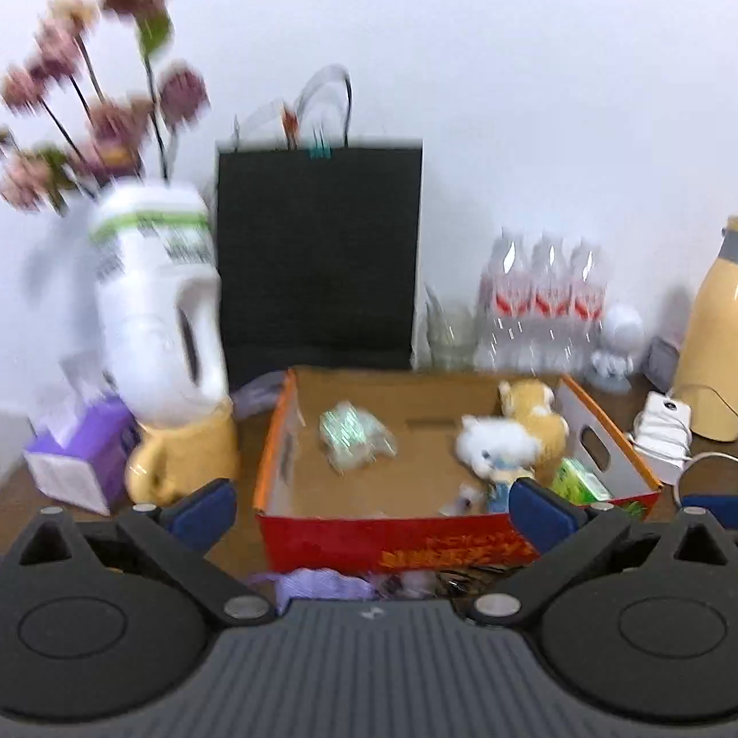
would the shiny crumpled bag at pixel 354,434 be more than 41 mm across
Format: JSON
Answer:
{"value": true}
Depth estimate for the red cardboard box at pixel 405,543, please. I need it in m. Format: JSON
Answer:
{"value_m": 0.292}
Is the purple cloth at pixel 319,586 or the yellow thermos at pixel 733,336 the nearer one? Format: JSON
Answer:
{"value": "purple cloth"}
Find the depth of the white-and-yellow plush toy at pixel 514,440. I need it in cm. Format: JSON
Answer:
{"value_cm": 41.4}
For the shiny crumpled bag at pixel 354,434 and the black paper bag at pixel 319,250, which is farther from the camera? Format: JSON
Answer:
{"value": "black paper bag"}
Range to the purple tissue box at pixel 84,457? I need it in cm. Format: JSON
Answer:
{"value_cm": 31.6}
